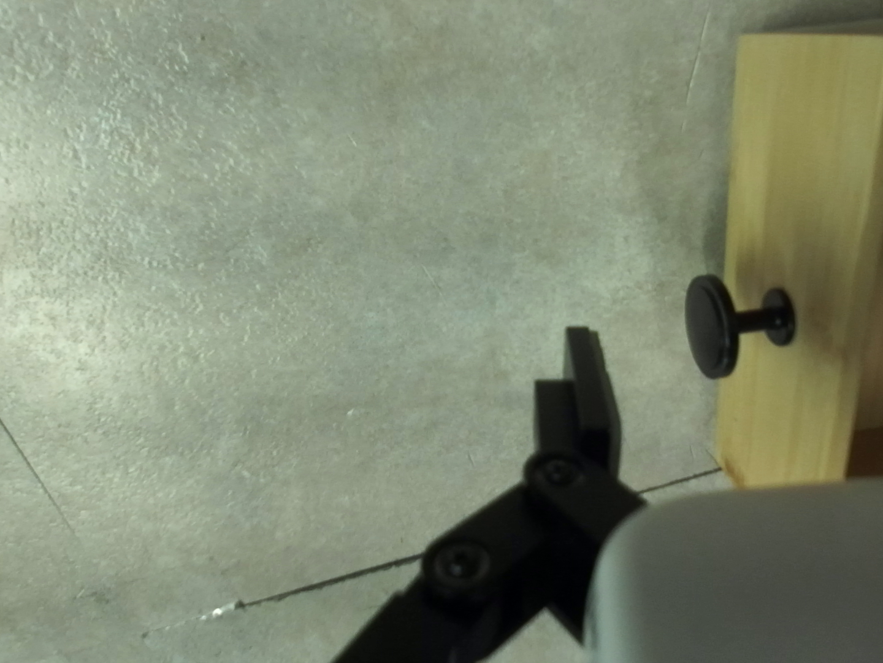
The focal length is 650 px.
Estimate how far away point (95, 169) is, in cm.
18.8
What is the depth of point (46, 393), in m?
0.21
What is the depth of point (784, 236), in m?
0.18
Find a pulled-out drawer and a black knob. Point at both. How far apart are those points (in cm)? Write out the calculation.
Pulled-out drawer: at (806, 159), depth ≈ 16.9 cm
Black knob: at (711, 326), depth ≈ 18.5 cm
Offset across the image ≈ 4.7 cm
Depth offset = 18.5 − 16.9 = 1.6 cm
Total distance = √(offset across the image² + depth offset²) = √(4.7² + 1.6²) = 5.0 cm
